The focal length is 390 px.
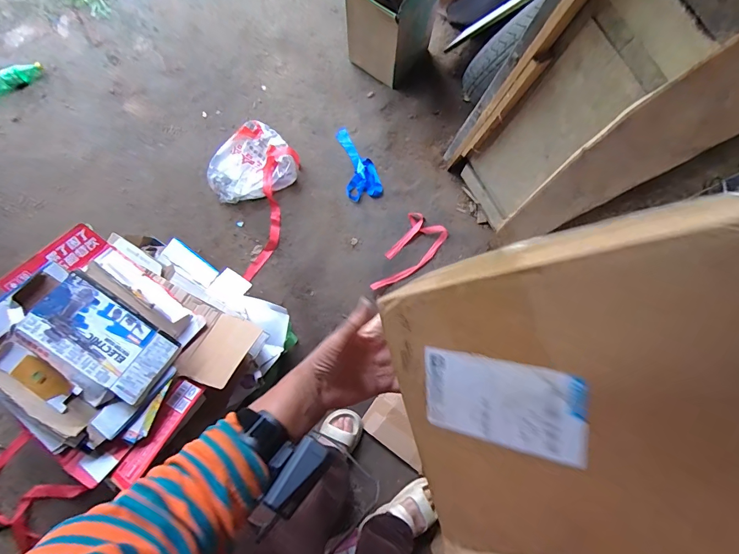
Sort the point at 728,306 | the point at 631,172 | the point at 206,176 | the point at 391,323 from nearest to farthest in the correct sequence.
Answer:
the point at 728,306
the point at 391,323
the point at 631,172
the point at 206,176

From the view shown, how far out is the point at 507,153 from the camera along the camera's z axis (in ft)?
3.495

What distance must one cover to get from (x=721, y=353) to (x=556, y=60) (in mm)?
718

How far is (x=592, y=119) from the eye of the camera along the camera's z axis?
0.767m

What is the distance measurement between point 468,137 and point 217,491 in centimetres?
107.6

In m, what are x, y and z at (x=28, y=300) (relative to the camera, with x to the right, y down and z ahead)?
(-0.806, 0.053, 0.896)

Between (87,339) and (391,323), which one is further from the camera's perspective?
(87,339)

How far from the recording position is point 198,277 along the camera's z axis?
48.94 inches

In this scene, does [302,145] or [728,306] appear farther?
[302,145]

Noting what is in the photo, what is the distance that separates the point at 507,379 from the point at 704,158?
55.8 cm

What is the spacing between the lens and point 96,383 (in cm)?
87.3

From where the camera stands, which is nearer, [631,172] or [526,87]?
[631,172]

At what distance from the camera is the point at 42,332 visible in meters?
0.869

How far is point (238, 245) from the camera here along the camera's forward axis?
4.331ft

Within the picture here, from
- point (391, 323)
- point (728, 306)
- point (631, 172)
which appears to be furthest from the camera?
point (631, 172)

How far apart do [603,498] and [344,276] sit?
3.467ft

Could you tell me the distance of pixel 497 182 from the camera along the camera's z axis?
1180mm

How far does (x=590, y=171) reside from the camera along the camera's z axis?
30.18 inches

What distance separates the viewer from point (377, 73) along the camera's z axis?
4.677 ft

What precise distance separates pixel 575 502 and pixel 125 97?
1.961m

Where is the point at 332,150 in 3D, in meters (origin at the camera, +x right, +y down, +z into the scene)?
(-0.135, -0.454, 1.369)

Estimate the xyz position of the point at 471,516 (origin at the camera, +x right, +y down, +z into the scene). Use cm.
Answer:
(9.6, 22.5, 37.8)

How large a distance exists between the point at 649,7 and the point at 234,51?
141.8cm
